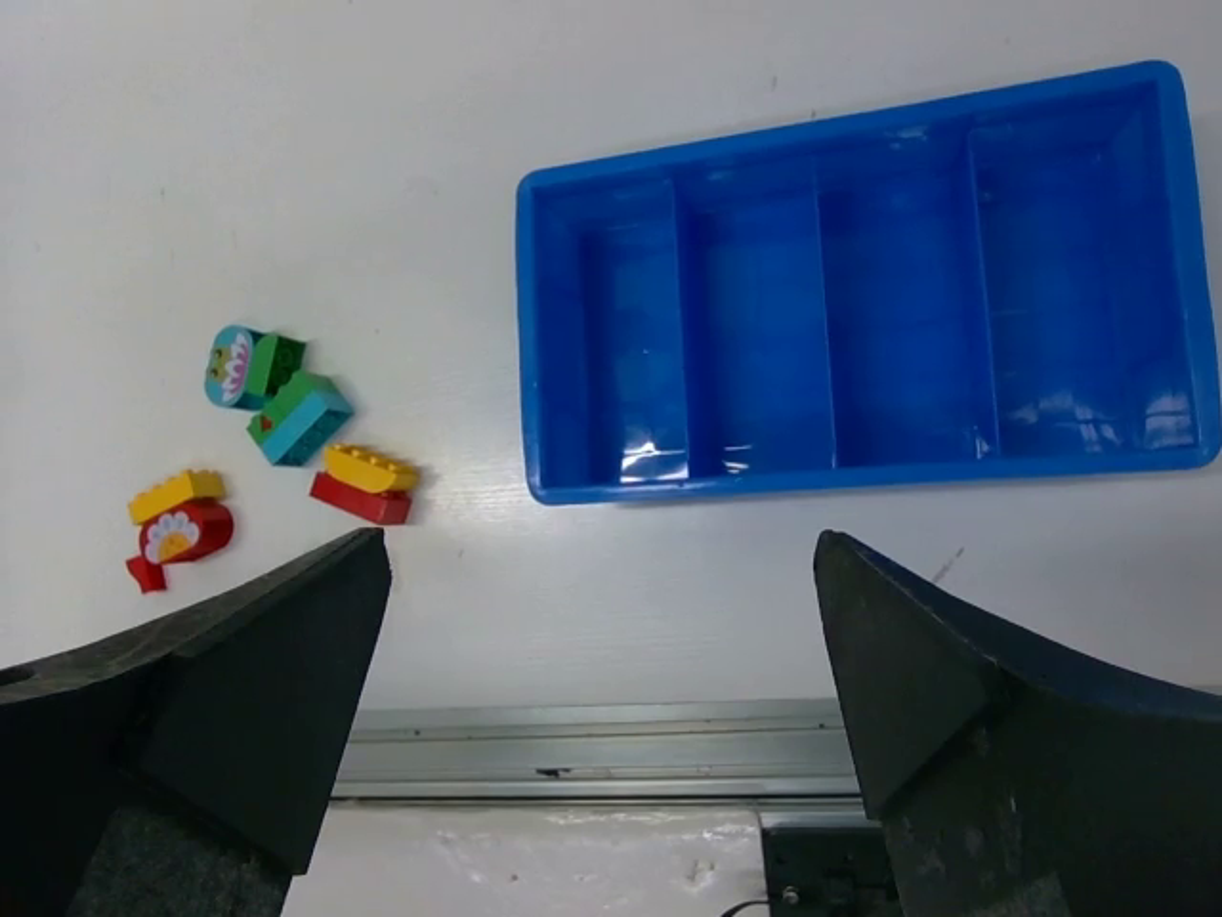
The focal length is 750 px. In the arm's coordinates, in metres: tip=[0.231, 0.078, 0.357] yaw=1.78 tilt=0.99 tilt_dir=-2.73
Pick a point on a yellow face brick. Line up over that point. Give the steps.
Yellow face brick: at (358, 467)
Spot straight below the gripper: (781, 529)
Error right in the picture: about -0.288 m
Error up in the picture: about 0.042 m
Picture right, in the arm's axes = (cos(yaw), sin(yaw)) = (cos(1.78), sin(1.78)) = (-0.208, 0.978)
Picture up, in the arm's axes = (-sin(yaw), cos(yaw)) = (-0.978, -0.208)
Move = error right * picture right + error up * picture up = -0.288 * (-0.208, 0.978) + 0.042 * (-0.978, -0.208) = (0.019, -0.290) m
Goal = tip + move = (0.231, 0.078) + (0.019, -0.290) = (0.250, -0.212) m
Length of the move = sqrt(0.019^2 + (-0.290)^2) = 0.291 m
Lined up already (within 0.02 m)? 0.291 >= 0.02, so no
